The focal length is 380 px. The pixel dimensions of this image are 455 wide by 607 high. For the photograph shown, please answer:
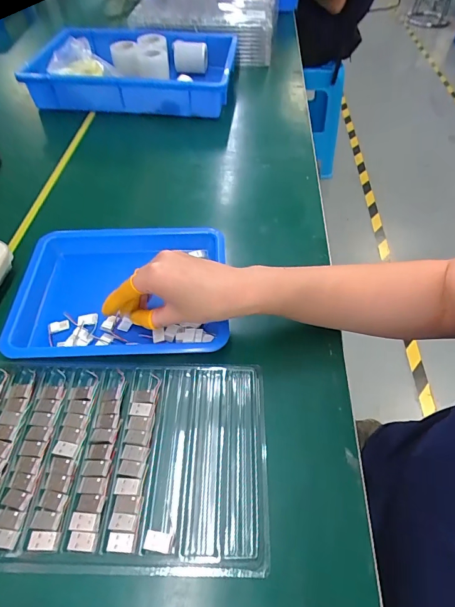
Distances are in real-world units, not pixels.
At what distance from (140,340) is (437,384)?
3.501 feet

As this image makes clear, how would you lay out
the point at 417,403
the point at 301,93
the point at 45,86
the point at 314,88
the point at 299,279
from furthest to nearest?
the point at 314,88
the point at 417,403
the point at 301,93
the point at 45,86
the point at 299,279

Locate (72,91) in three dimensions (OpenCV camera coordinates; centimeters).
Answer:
(-27.3, -37.3, 66.5)

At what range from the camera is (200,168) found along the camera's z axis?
58.1 cm

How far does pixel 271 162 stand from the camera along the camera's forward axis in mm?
597

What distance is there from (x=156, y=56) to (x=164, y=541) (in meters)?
0.770

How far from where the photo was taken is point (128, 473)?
0.984 feet

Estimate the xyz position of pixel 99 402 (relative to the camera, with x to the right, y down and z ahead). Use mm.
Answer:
(-115, 88, 339)

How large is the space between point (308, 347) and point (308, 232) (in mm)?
170

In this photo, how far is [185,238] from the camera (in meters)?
0.456

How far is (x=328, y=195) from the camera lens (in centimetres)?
169.7

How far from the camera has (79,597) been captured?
263 mm

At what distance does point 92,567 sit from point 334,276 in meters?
0.299

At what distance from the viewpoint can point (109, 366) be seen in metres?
0.357

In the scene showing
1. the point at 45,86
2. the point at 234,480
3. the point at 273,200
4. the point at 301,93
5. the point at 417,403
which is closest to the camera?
the point at 234,480

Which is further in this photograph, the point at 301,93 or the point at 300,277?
the point at 301,93

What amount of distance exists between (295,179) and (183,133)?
0.234 m

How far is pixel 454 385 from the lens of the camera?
1.129 metres

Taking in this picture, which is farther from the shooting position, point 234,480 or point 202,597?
point 234,480

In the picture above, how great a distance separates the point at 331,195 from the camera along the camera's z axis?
5.591 ft

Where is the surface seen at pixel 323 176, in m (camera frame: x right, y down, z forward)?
(0.464, -0.616, 1.837)

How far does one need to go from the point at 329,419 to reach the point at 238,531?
0.398 feet

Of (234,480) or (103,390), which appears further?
(103,390)
